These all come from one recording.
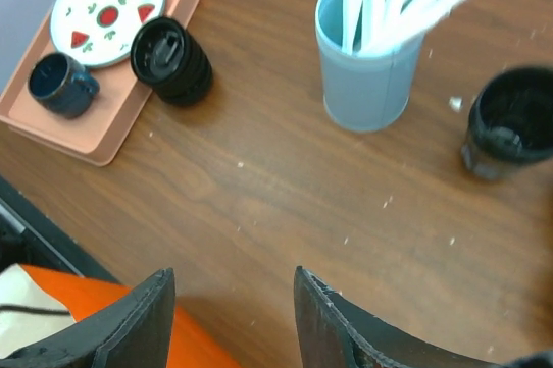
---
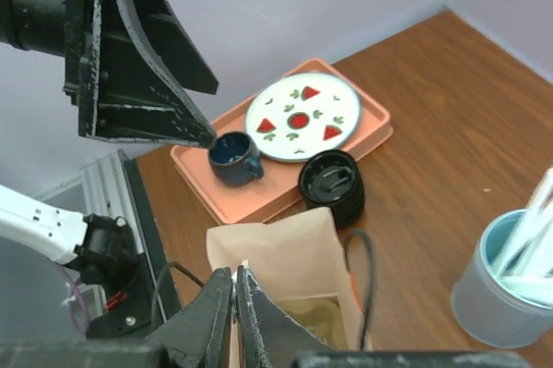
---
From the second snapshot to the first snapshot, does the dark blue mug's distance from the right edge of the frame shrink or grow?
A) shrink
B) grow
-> B
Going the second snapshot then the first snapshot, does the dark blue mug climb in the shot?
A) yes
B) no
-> A
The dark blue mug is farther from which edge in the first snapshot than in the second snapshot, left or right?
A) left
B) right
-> B
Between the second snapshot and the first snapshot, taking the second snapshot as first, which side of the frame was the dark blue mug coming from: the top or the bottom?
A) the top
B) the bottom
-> B
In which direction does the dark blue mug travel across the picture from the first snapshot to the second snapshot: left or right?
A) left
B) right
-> B
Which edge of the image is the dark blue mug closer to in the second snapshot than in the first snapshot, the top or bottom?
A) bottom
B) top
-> A
